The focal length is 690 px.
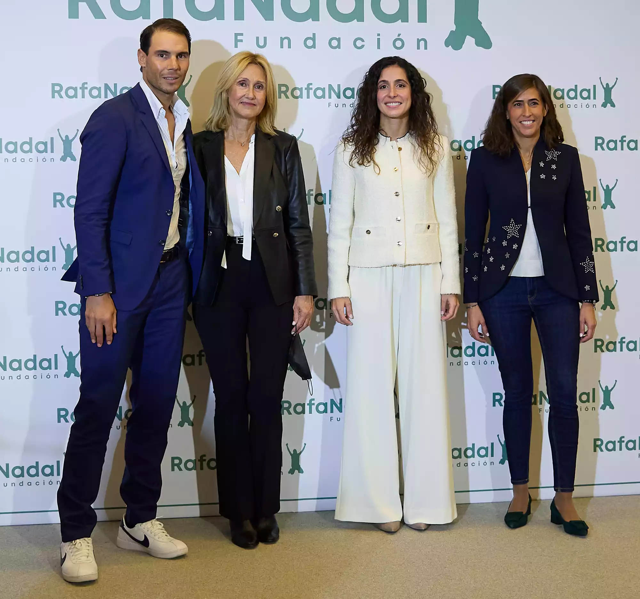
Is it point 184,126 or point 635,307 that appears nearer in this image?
point 184,126

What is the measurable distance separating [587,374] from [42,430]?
2.57m

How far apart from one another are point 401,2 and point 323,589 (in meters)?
2.52

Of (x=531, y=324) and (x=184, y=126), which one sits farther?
(x=531, y=324)

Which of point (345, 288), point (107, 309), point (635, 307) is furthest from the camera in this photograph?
point (635, 307)

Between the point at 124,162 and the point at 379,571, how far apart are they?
5.69 ft

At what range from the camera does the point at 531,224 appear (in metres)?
2.89

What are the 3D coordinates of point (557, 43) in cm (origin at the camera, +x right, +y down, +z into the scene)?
(112, -120, 326)

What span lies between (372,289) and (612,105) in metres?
1.55

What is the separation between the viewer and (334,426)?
128 inches

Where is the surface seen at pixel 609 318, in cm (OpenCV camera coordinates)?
(141, 9, 338)

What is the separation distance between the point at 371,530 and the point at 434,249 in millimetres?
1216

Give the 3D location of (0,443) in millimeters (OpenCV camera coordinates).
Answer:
(-1413, 636, 3064)

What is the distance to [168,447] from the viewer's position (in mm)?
3152

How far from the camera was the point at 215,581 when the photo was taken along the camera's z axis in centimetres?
247

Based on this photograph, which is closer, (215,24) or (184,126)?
(184,126)

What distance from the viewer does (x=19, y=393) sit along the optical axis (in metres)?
3.07

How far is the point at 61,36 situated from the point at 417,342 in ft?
6.60

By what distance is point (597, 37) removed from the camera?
3289 mm

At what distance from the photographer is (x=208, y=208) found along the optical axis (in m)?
2.69

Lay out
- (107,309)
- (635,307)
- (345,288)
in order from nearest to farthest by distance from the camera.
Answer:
(107,309) < (345,288) < (635,307)

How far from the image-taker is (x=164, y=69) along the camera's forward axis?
2.46m

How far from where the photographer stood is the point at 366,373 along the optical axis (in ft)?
9.44
